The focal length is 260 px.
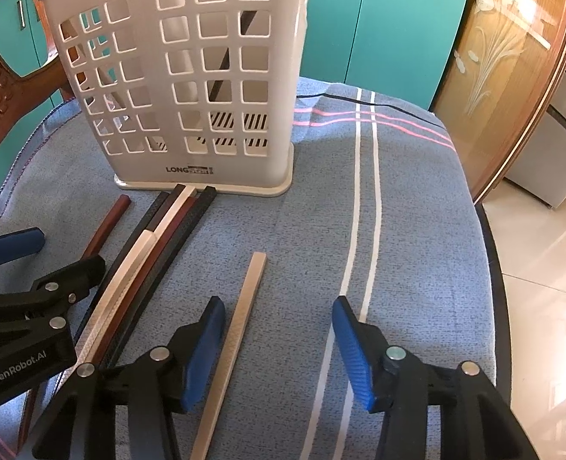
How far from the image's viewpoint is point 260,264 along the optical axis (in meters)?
0.132

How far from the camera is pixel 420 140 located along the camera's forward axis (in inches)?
7.58

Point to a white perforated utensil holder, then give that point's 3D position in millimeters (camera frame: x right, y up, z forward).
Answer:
(197,87), at (-40, 68, 107)

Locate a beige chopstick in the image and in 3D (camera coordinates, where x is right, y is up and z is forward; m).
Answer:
(240, 323), at (-0.019, -0.043, 0.115)

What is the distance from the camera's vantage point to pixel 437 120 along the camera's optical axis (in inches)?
8.72

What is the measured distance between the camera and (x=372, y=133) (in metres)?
0.190

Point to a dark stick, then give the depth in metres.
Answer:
[226, 60], 0.100 metres

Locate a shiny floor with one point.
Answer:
(561, 280)

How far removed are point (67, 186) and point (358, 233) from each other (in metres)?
0.217

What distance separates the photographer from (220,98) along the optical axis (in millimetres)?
118

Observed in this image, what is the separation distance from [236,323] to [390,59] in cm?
119.0

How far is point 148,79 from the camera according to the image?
102 millimetres

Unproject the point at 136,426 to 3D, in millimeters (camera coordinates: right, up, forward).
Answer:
(-35, -47, 43)

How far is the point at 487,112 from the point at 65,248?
3.223 ft

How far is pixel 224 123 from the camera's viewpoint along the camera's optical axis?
0.130m

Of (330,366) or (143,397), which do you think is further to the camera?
(330,366)

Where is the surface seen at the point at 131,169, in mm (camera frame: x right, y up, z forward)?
(-103, 42, 155)

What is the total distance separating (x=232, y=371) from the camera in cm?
10.3

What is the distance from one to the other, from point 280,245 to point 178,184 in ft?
0.259

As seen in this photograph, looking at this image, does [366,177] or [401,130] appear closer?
[366,177]

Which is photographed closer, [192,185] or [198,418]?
[198,418]
